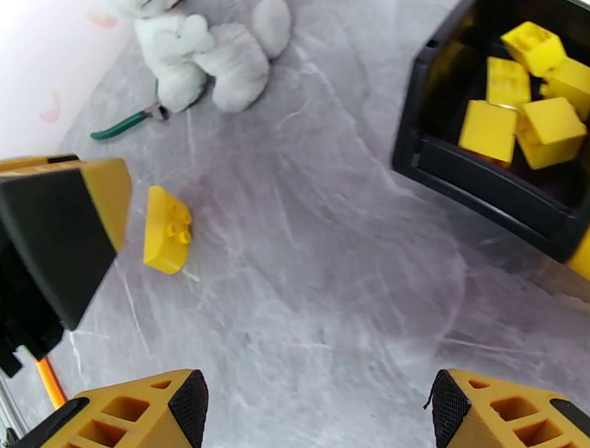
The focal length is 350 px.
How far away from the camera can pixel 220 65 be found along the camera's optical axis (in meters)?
0.261

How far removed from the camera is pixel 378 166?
229 mm

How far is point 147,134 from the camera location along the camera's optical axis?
33.9 cm

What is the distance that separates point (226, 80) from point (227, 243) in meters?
0.136

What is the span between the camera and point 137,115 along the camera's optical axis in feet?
1.136

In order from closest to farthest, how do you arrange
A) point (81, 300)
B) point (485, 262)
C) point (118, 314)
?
point (81, 300) < point (485, 262) < point (118, 314)

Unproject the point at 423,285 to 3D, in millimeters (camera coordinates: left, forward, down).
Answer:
(-74, 190, 36)

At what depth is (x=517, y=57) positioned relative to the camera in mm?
190

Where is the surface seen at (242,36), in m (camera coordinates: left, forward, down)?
(0.046, 0.255, -0.156)

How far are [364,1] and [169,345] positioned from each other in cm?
37.4

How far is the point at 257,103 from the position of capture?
0.961 feet

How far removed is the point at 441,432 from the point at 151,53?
346mm

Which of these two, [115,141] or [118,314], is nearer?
[118,314]

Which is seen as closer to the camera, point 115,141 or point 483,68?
point 483,68

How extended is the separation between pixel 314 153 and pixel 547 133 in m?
0.165

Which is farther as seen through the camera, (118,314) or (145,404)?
(118,314)

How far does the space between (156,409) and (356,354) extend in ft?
0.471

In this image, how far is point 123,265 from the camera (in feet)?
0.922

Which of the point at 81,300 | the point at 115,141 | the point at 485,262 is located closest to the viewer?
the point at 81,300

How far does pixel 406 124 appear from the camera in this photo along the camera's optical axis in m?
0.176

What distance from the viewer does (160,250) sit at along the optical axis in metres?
0.230

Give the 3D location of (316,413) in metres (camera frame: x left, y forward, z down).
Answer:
(-0.011, 0.183, 0.113)

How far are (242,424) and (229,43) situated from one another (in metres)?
0.282
